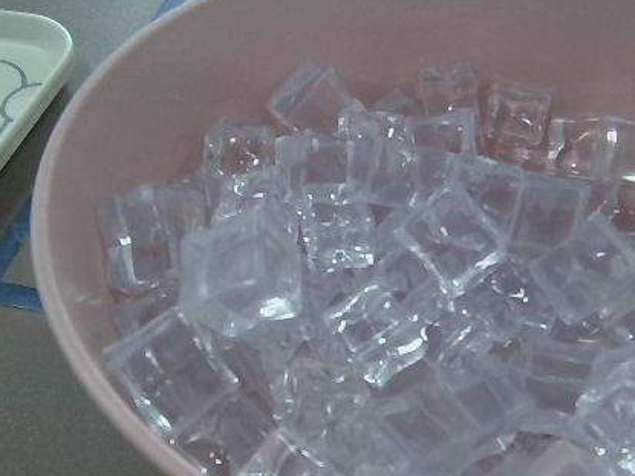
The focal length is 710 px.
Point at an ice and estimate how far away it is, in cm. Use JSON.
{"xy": [240, 264], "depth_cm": 17.3}
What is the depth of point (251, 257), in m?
0.174
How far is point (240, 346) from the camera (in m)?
0.167
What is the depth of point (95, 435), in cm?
22.5
